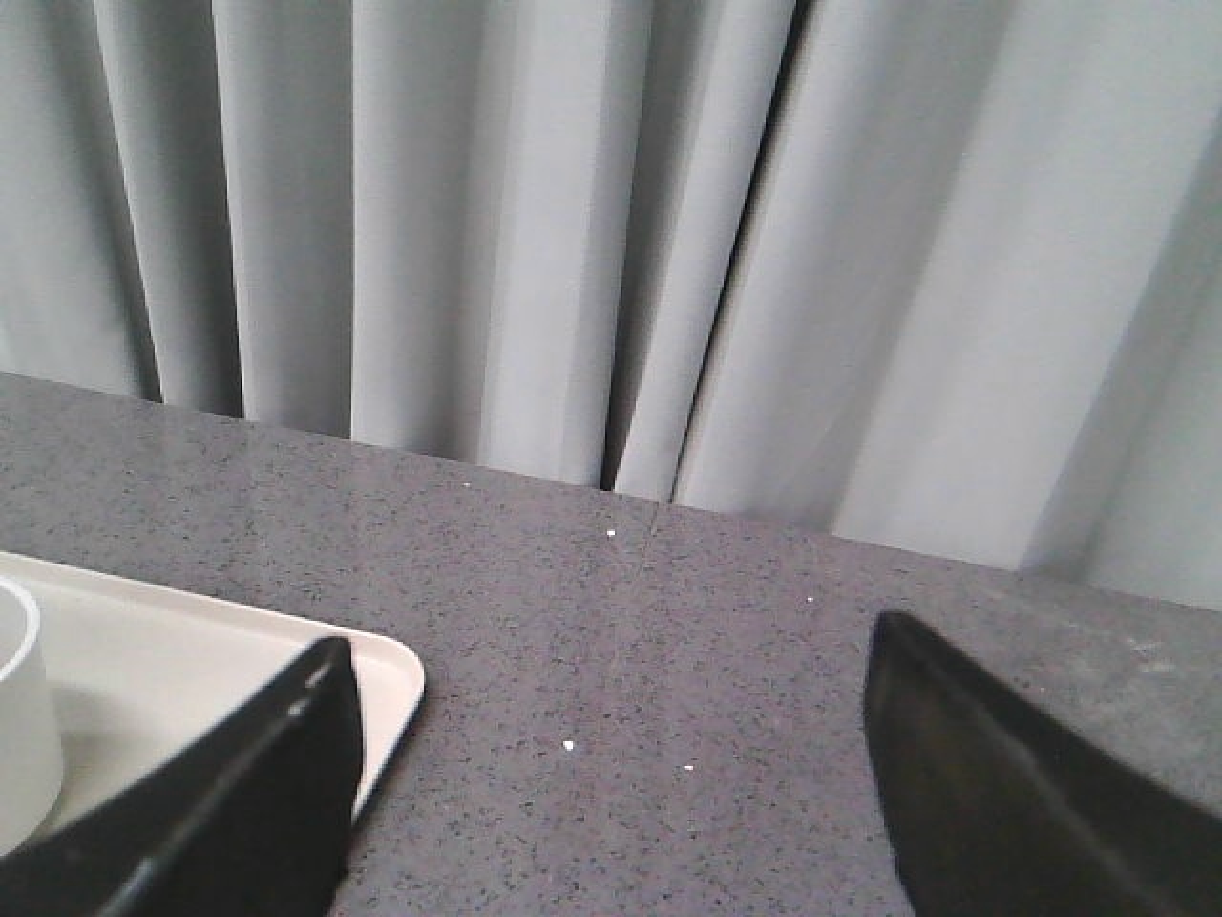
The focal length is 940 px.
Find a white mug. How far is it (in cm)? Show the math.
Position in the image: (31, 753)
Edge pixels: (31, 597), (31, 831)
Size in the image = 831 - 597 = 234 px
True size ~ 9.3 cm
Distance = focal length * true size / size in the image = 940 * 9.3 / 234 = 37.4 cm
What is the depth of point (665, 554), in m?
0.600
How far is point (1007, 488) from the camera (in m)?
0.615
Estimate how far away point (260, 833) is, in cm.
8.2
